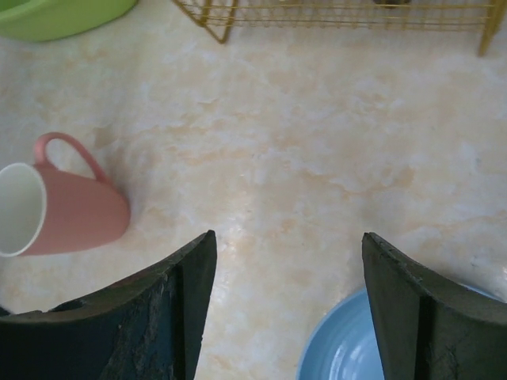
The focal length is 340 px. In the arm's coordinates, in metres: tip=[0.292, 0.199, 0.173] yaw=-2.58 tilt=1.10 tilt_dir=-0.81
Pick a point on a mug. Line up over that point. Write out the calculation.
Mug: at (66, 210)
Going straight down, the gripper lands at: (355, 249)
Gap right in the image ~ -0.236 m
Gap up in the image ~ 0.032 m
Image right, in the arm's axes = (cos(yaw), sin(yaw)) = (cos(-2.58), sin(-2.58)) = (-0.846, -0.533)
Image up, in the arm's axes = (-sin(yaw), cos(yaw)) = (0.533, -0.846)
Move = gap right * image right + gap up * image up = -0.236 * (-0.846, -0.533) + 0.032 * (0.533, -0.846) = (0.217, 0.099) m
Target = tip + move = (0.292, 0.199) + (0.217, 0.099) = (0.509, 0.298) m
Length of the move = sqrt(0.217**2 + 0.099**2) = 0.239 m
Already lined up (within 0.02 m)? 0.239 >= 0.02, so no
